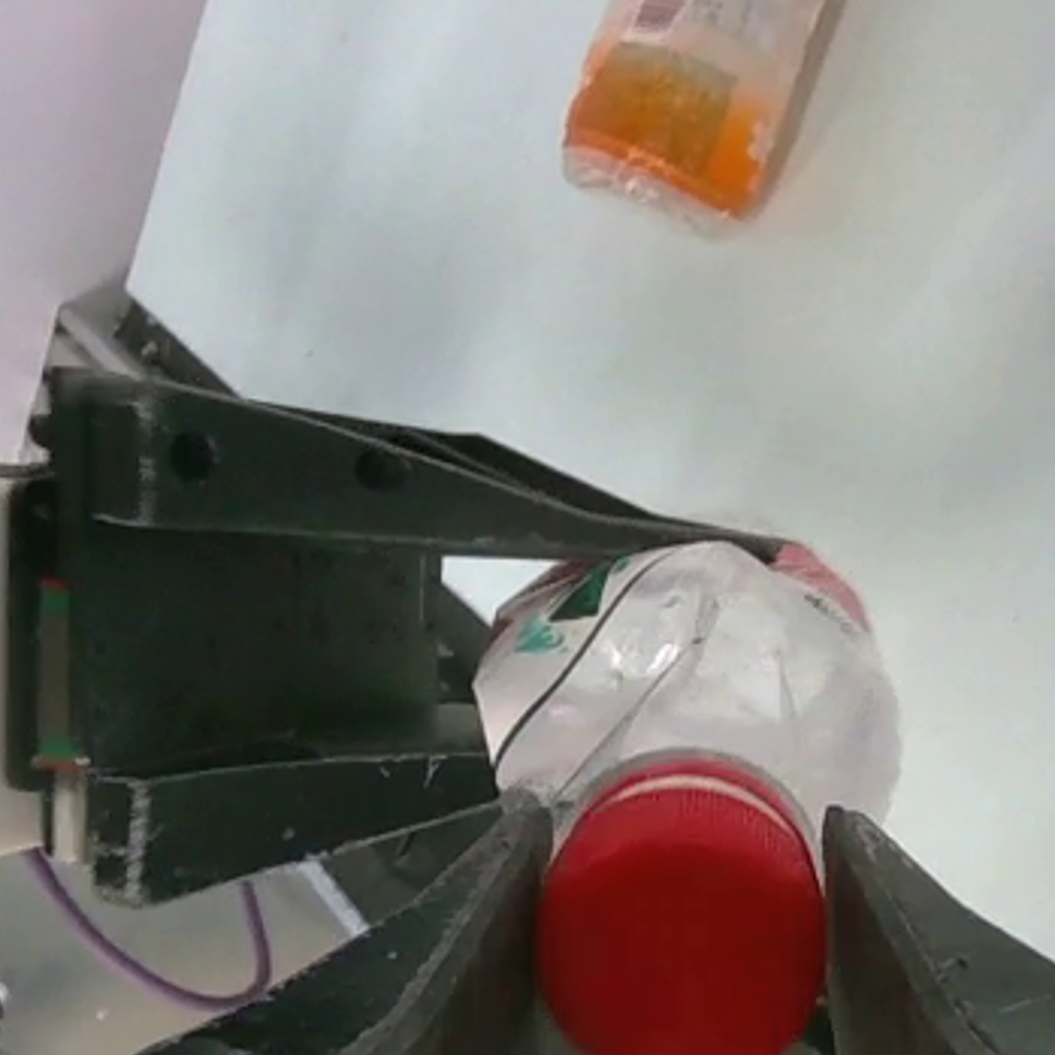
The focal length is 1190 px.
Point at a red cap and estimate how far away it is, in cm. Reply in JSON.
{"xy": [675, 920], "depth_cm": 12.2}
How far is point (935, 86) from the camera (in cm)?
35.6
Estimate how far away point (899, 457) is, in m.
0.37
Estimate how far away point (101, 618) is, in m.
0.18
